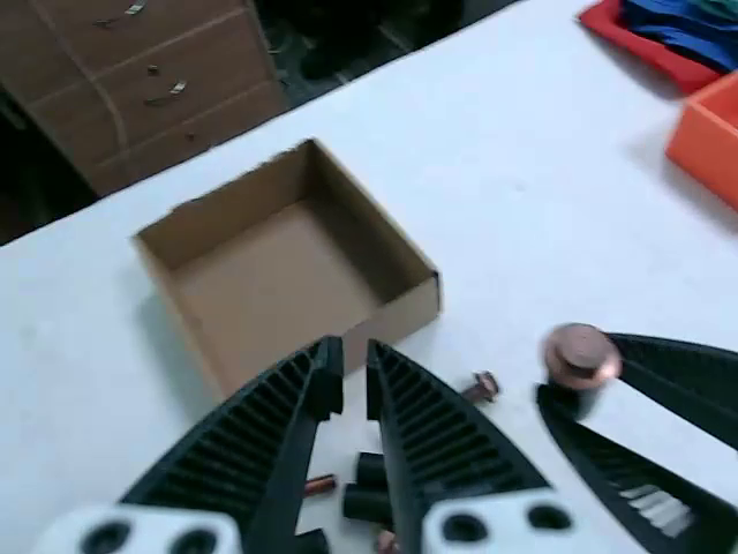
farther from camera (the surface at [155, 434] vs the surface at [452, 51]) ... surface at [452, 51]
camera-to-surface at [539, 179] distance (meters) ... 0.41
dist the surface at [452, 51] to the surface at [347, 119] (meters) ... 0.13
